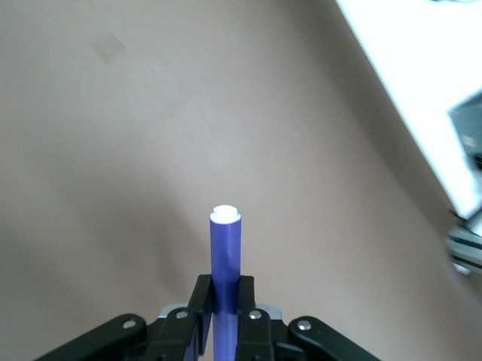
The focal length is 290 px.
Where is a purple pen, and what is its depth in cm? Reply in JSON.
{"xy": [224, 217], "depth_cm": 14.5}
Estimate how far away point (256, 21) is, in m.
0.36
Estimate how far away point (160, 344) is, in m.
0.09
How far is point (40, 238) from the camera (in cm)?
33.4
